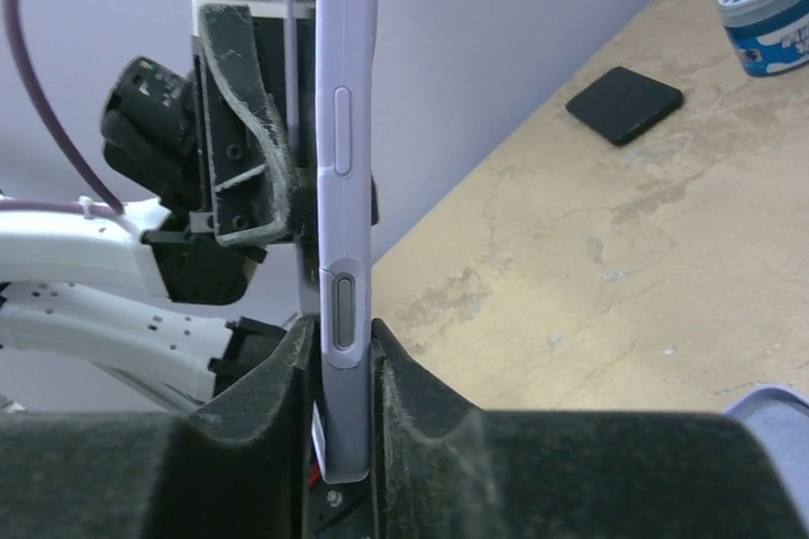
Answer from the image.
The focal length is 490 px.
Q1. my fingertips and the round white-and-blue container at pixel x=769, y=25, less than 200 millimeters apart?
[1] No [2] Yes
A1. 1

